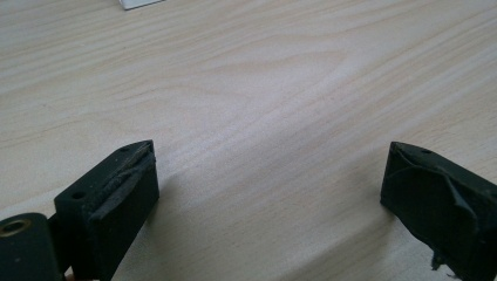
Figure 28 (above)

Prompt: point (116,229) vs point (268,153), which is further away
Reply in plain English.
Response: Ranking point (116,229) and point (268,153) by depth, the farther comes out as point (268,153).

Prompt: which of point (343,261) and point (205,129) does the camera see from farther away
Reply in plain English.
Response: From the camera's viewpoint, the farther of point (343,261) and point (205,129) is point (205,129).

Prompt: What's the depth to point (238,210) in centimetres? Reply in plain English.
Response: From the lens, point (238,210) is about 9.4 cm away.

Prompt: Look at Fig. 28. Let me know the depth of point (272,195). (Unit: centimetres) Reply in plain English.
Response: Relative to the camera, point (272,195) sits at a depth of 9.7 cm.

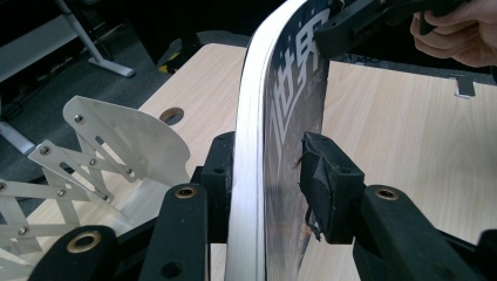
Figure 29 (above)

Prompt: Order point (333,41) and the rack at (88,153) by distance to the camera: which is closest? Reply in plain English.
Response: Of point (333,41) and the rack at (88,153), nearest the camera position is point (333,41).

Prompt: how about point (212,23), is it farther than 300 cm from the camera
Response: no

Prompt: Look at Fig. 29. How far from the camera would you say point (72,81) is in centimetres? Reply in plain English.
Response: Seen from the camera, point (72,81) lies at a depth of 188.5 cm.

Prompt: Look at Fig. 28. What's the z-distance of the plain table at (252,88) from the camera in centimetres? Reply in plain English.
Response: The camera depth at the plain table at (252,88) is 12.1 cm.

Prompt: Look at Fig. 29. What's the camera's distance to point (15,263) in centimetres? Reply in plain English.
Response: Point (15,263) is at a depth of 26.8 cm.

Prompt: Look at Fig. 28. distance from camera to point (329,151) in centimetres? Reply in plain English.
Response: The camera is separated from point (329,151) by 10.5 cm.

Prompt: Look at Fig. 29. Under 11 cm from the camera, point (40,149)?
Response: no

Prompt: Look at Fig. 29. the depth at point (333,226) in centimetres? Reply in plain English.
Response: Point (333,226) is at a depth of 7.6 cm.

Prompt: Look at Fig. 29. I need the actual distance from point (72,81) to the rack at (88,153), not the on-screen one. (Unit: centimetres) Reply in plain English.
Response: Taking depth into account, point (72,81) and the rack at (88,153) are 198.6 cm apart.

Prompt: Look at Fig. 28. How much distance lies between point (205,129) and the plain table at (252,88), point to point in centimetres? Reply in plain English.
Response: As the crow flies, point (205,129) to the plain table at (252,88) is 3.0 cm.

